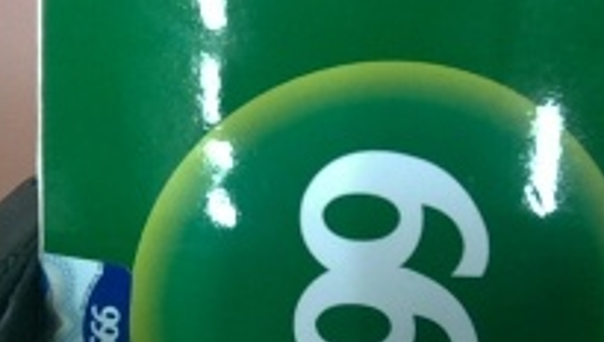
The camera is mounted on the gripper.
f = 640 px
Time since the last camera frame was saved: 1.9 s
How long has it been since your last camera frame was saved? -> 1.9 s
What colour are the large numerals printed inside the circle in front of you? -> The large numerals are white.
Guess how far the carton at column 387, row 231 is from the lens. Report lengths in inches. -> 2.8
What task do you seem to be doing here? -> Viewing a printed package up close
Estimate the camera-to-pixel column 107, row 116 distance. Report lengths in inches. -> 2.8
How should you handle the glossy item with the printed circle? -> Grip it gently, without crushing or slipping
